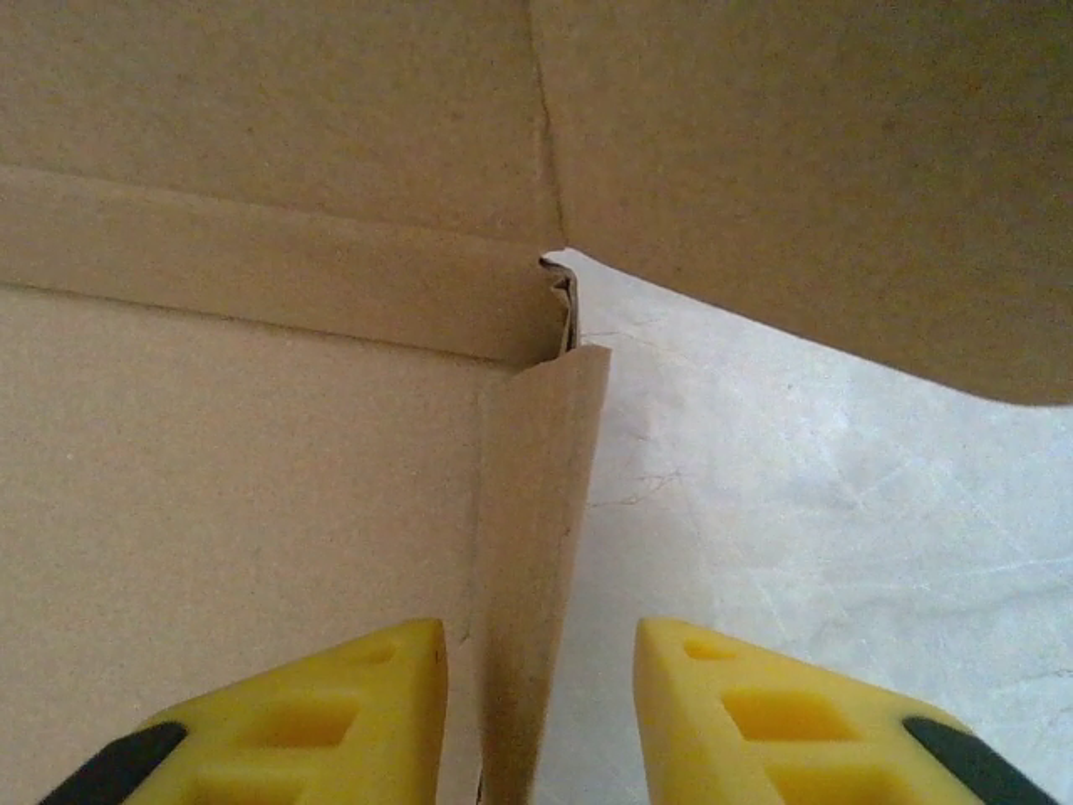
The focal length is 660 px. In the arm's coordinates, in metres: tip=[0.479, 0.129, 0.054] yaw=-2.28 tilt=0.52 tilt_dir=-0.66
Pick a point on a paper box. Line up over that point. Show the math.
Paper box: at (326, 436)
Spot straight below the gripper: (539, 653)
Error right in the picture ≈ -0.044 m
Error up in the picture ≈ 0.031 m
Picture right, in the arm's axes = (cos(yaw), sin(yaw)) = (cos(-2.28), sin(-2.28)) = (-0.651, -0.759)
Picture up, in the arm's axes = (-sin(yaw), cos(yaw)) = (0.759, -0.651)
Move = error right · picture right + error up · picture up = -0.044 · (-0.651, -0.759) + 0.031 · (0.759, -0.651) = (0.052, 0.013) m
Target = tip + move = (0.479, 0.129) + (0.052, 0.013) = (0.531, 0.142) m
Distance to move = √(0.052² + 0.013²) = 0.054 m
Already lined up (within 0.02 m)? 0.054 ≥ 0.02, so no
